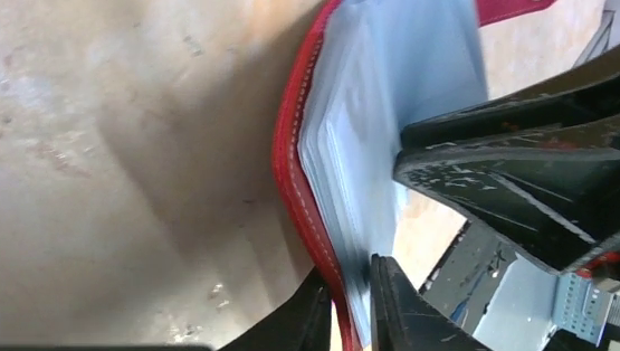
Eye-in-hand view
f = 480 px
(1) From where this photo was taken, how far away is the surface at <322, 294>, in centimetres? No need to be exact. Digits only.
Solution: 12
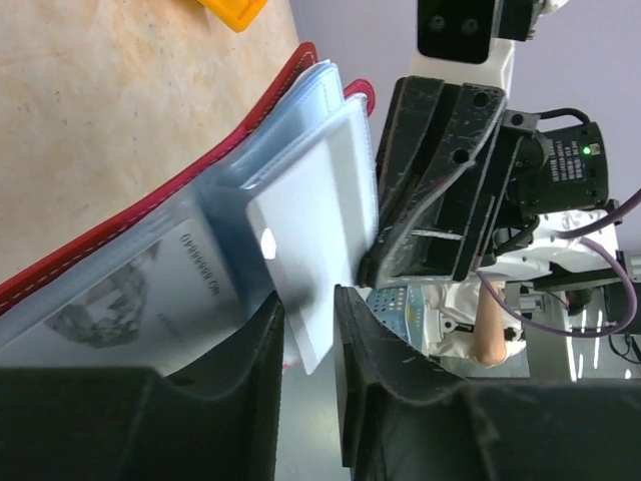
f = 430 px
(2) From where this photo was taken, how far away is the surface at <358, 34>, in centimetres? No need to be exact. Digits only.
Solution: 66
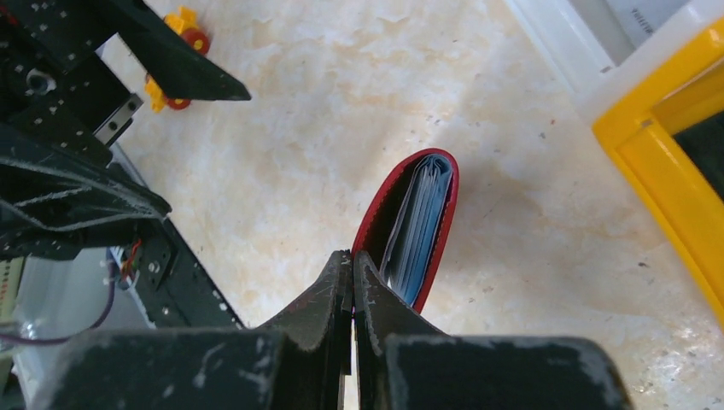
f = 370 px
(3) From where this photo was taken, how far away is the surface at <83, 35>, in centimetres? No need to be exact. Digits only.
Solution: 22
